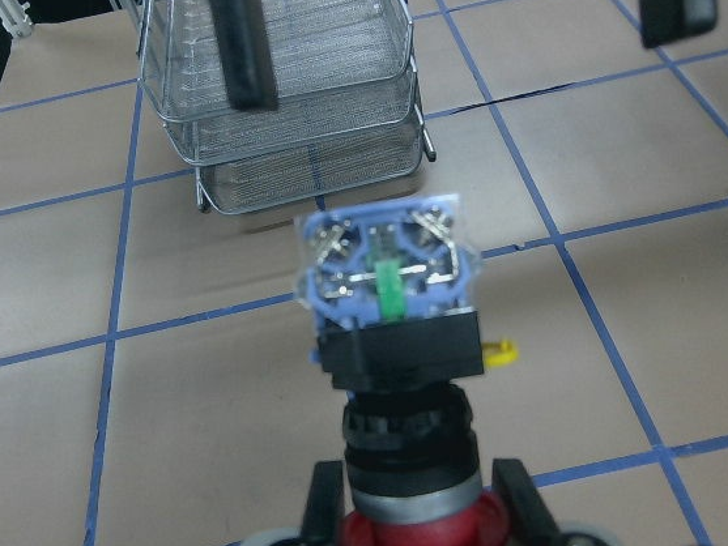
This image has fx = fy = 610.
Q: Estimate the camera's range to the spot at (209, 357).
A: Depth: 604 mm.
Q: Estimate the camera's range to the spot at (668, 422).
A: Depth: 500 mm.
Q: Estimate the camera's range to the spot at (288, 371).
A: Depth: 581 mm.
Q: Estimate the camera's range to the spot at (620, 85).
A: Depth: 769 mm.
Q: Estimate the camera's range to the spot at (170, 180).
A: Depth: 776 mm.
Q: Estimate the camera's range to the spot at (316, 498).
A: Depth: 136 mm.
